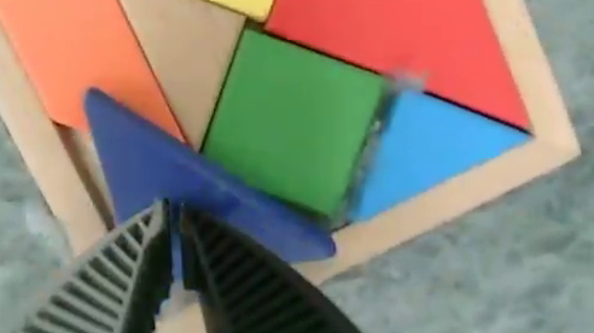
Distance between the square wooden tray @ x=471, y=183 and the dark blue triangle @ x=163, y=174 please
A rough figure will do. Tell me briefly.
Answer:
Somewhere around 3 inches.
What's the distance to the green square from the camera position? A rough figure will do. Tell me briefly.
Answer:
It's roughly 5 inches from the lens.
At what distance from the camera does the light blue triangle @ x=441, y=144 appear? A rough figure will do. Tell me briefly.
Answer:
The depth is 5 inches.
